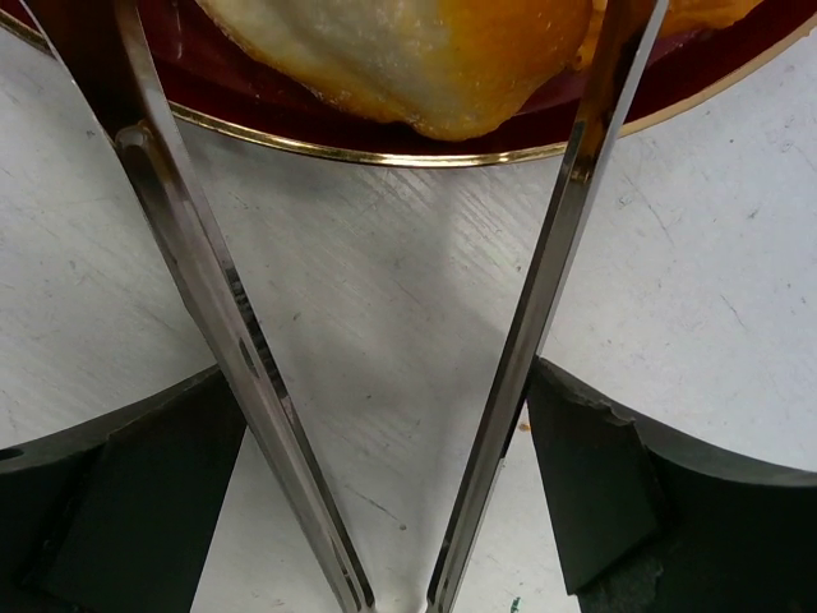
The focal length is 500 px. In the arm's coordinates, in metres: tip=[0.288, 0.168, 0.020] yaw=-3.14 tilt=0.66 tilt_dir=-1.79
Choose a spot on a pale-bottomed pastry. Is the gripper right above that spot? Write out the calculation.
Pale-bottomed pastry: at (421, 52)
Spot straight below the gripper: (384, 360)
Error right in the image: about -0.001 m
Error up in the image: about 0.073 m
Image right, in the arm's axes = (cos(yaw), sin(yaw)) = (cos(-3.14), sin(-3.14)) = (-1.000, -0.002)
Image up, in the arm's axes = (-sin(yaw), cos(yaw)) = (0.002, -1.000)
Move = error right * image right + error up * image up = -0.001 * (-1.000, -0.002) + 0.073 * (0.002, -1.000) = (0.001, -0.073) m
New position = tip + move = (0.288, 0.168) + (0.001, -0.073) = (0.289, 0.095) m
Distance to move = sqrt(0.001^2 + (-0.073)^2) = 0.073 m
Lined up (within 0.02 m)? 0.073 >= 0.02, so no
